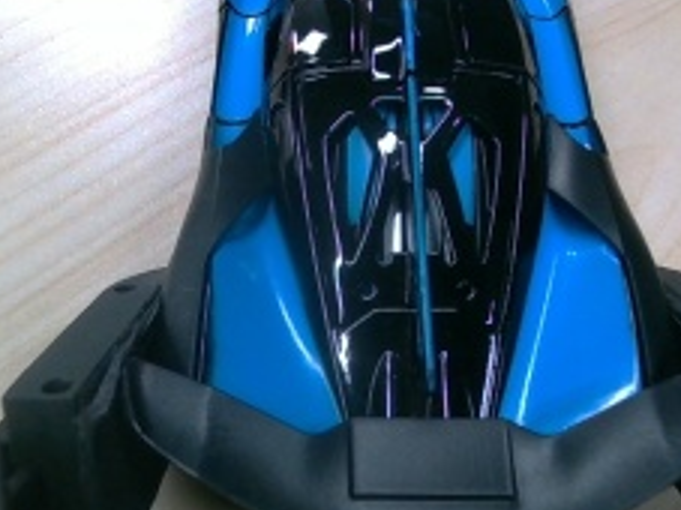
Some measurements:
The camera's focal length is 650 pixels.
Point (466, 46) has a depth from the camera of 0.09 meters.
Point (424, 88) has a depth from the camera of 0.08 meters.
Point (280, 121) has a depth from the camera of 0.09 meters.
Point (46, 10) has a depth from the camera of 0.15 meters.
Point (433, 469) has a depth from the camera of 0.06 meters.
